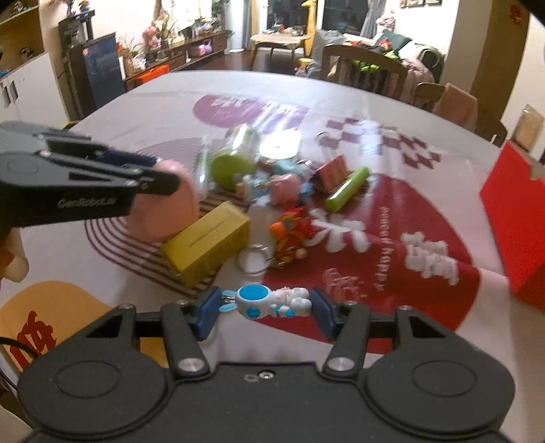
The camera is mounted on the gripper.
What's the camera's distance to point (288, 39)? 264.0 centimetres
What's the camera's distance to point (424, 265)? 20.3 centimetres
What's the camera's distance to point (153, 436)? 3.3 centimetres
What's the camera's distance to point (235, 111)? 41.0 centimetres
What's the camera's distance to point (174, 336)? 6.7 centimetres
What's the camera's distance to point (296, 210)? 22.3 centimetres
